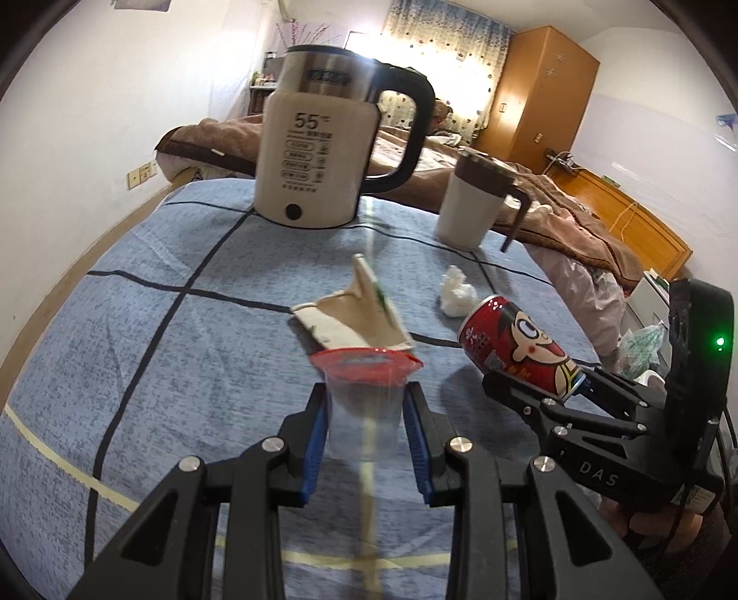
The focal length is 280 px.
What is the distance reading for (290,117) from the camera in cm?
23.4

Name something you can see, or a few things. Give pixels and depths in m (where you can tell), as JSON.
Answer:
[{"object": "blue checked cloth", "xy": [139, 351], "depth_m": 0.151}, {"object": "clear plastic cup", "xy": [362, 416]}]

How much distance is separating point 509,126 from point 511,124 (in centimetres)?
2.5

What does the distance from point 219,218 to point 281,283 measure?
0.15 meters

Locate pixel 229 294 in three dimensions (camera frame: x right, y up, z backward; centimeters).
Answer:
(-11.0, 1.9, -21.3)

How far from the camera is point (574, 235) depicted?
2.756 feet

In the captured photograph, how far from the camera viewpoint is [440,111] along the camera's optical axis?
2.10 m

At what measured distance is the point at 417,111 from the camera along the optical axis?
0.893 ft

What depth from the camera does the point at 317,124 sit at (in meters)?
0.24

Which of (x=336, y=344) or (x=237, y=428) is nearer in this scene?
(x=237, y=428)

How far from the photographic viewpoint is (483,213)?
1.108 ft

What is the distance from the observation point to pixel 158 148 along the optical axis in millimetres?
528

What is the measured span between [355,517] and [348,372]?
0.272ft

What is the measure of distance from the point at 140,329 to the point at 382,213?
339mm

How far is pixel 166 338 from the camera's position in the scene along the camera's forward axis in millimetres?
167

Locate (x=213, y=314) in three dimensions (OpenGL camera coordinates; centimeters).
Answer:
(-11.5, 0.2, -19.4)

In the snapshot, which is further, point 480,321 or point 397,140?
point 397,140

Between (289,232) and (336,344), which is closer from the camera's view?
(336,344)
